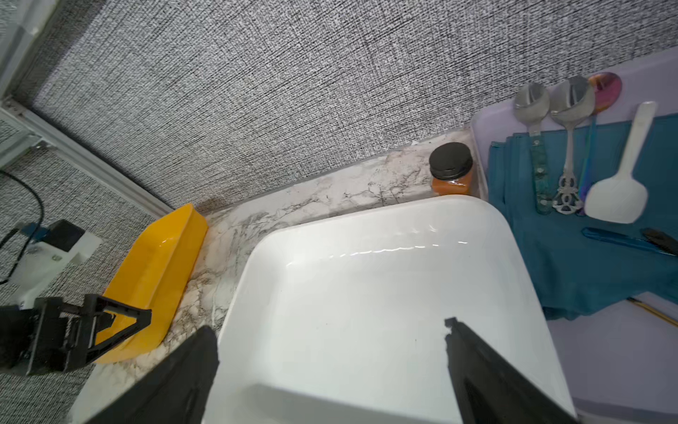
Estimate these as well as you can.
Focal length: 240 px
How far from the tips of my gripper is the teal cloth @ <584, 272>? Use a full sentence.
The separation between the fingertips and the teal cloth measures 25.9 centimeters.

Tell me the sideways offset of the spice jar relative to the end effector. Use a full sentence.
Compared with the fingertips, the spice jar sits off to the side by 13.0 centimeters to the right.

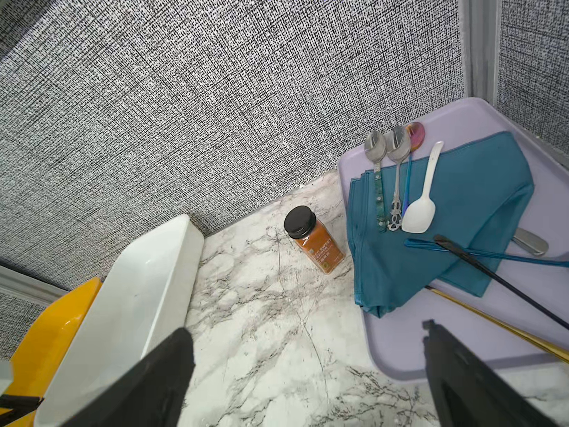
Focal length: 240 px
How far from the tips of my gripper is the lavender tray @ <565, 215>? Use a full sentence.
The separation between the fingertips and the lavender tray measures 33.8 centimeters.

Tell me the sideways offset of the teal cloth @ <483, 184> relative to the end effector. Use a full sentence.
Compared with the fingertips, the teal cloth sits off to the side by 23.6 centimeters to the right.

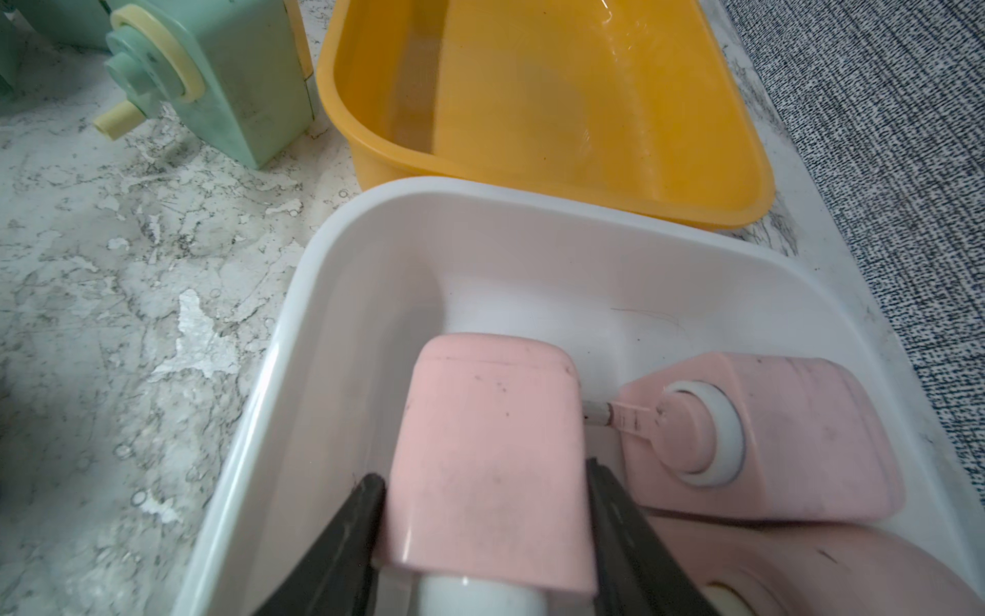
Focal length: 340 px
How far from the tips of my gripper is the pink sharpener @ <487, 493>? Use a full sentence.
The separation between the fingertips and the pink sharpener @ <487, 493> measures 2.4 centimeters.

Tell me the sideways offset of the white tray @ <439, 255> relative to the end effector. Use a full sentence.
Compared with the fingertips, the white tray sits off to the side by 2.2 centimeters to the left.

